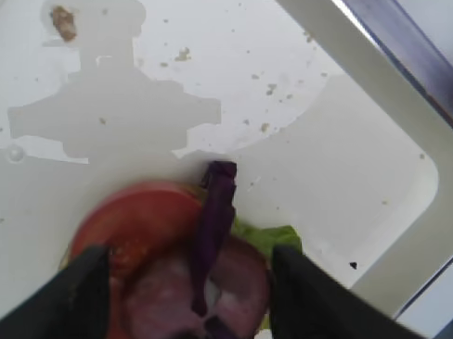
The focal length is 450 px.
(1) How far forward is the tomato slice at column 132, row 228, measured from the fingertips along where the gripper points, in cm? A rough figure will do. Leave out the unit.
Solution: 5
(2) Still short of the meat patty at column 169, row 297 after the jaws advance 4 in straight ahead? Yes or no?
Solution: no
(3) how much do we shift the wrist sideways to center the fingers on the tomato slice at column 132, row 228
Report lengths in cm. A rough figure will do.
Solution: left by 2
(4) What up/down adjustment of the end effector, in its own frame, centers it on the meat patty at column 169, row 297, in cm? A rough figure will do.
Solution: down by 4
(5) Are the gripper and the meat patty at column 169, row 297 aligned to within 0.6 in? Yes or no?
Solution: no
